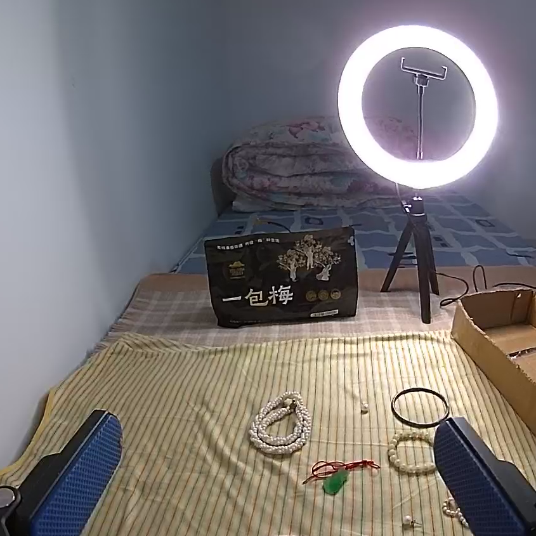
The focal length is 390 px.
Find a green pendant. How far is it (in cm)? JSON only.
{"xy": [339, 475], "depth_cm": 35.9}
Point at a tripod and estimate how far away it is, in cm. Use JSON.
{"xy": [417, 222], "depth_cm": 60.0}
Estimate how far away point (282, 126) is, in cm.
125.6
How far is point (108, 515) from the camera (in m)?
0.322
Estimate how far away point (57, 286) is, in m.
0.514
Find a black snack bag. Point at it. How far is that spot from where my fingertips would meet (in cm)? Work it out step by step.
Where the fingertips would meet: at (272, 409), depth ~ 13.1 cm
Black snack bag: at (282, 281), depth ~ 61.6 cm
Ahead = object depth - fingertip depth = 61.6 - 13.1 = 48.5 cm
Right of the fingertips ~ 1.5 cm
Down from the fingertips ~ -7.5 cm
Straight-line distance = sqrt(ahead**2 + right**2 + down**2) = sqrt(48.5**2 + 1.5**2 + (-7.5)**2) = 49.1 cm
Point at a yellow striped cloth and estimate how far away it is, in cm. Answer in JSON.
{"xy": [177, 389], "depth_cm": 48.9}
